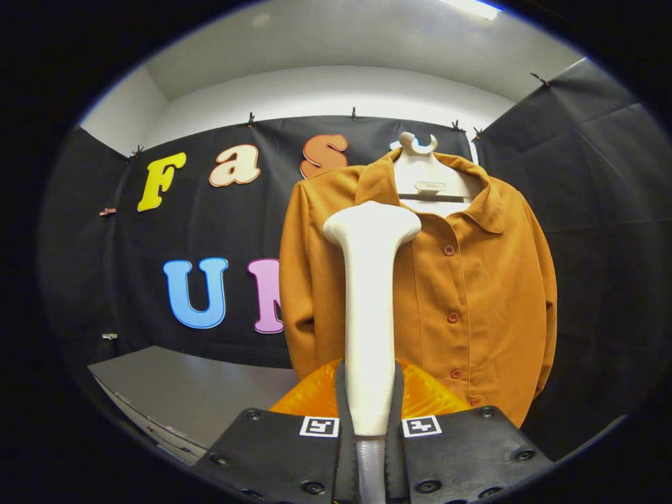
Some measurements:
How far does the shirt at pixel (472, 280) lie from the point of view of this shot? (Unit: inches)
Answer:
10.2 inches.
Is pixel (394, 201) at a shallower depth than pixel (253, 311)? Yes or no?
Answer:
Yes.
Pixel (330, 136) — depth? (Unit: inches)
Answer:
36.3 inches.
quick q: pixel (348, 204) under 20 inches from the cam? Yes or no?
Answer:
Yes.
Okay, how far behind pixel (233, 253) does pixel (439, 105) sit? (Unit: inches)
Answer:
8.7 inches.
